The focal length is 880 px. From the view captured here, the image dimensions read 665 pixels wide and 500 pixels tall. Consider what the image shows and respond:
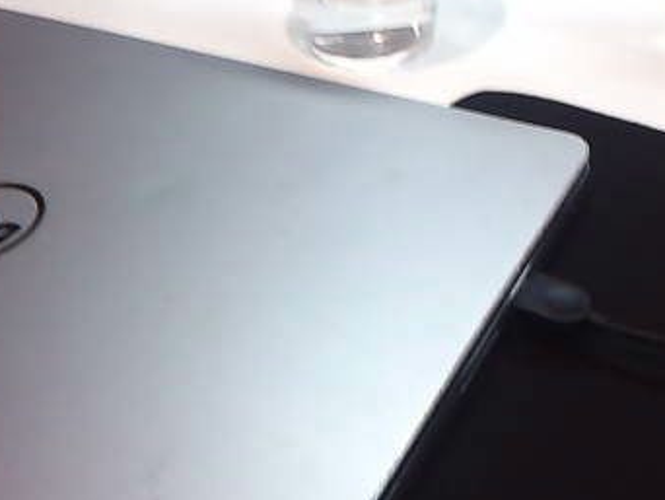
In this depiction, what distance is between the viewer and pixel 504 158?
0.902 feet

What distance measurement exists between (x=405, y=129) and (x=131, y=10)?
0.205 metres

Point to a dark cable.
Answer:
(562, 300)

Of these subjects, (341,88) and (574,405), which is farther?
(341,88)

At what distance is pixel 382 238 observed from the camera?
0.833 ft

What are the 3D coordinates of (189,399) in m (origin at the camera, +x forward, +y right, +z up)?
(0.219, -0.034, -0.036)

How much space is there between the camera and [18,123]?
32.4cm

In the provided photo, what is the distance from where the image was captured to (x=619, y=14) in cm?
38.7

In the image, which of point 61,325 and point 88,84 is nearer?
point 61,325

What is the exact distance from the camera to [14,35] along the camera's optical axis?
37.5 centimetres

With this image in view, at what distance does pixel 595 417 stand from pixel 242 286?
0.100 metres

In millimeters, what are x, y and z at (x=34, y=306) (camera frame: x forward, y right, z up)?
(251, -81, -15)

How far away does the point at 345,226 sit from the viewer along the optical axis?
261 millimetres

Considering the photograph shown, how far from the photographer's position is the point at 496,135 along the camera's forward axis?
28.4cm

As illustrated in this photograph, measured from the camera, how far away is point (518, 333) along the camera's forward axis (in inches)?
9.43

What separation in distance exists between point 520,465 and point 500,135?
0.379ft

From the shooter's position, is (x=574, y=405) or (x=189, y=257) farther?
(x=189, y=257)

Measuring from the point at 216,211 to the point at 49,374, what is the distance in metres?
0.069
